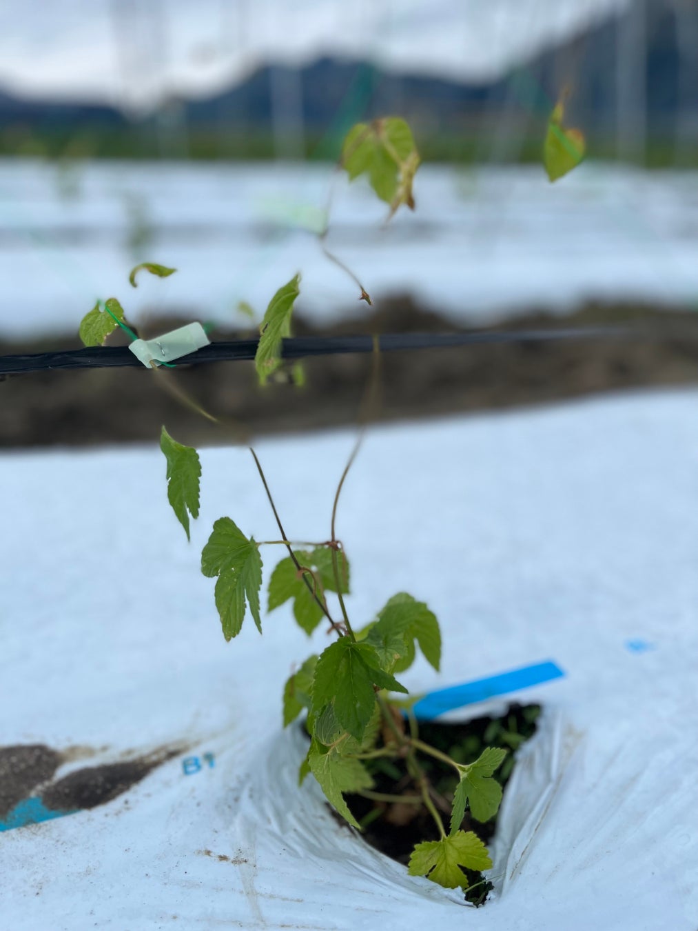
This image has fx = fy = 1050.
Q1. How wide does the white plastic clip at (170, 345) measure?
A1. roughly 0.017 metres

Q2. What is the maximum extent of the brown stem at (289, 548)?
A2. roughly 0.133 metres

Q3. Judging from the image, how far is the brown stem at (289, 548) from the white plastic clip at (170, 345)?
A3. roughly 0.149 metres

